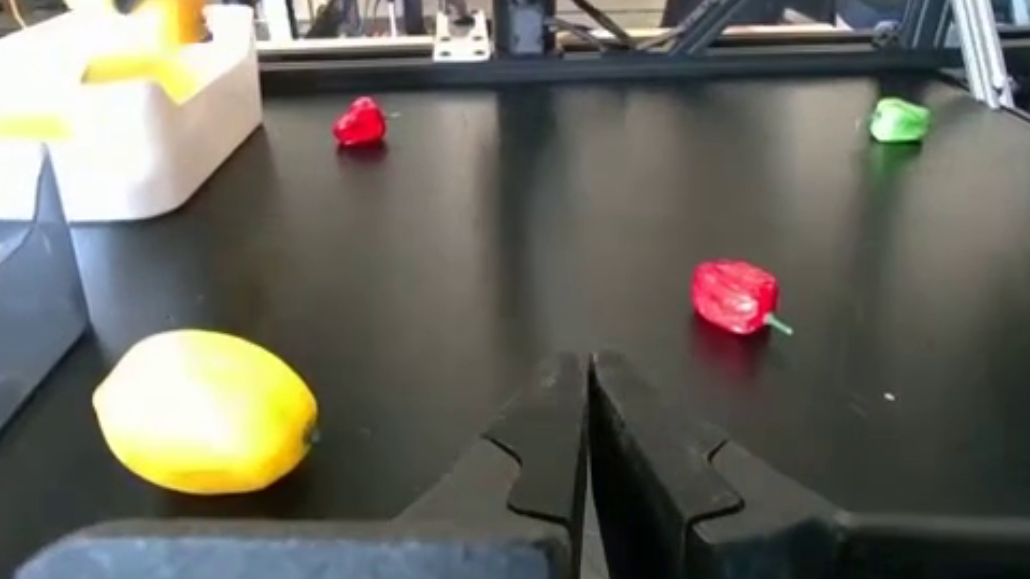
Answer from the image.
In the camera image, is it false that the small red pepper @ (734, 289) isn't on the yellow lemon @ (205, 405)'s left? No
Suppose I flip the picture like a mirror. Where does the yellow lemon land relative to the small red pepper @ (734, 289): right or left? Right
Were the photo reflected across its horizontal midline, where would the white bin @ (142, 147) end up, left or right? Left
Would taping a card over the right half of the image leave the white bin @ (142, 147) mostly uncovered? Yes
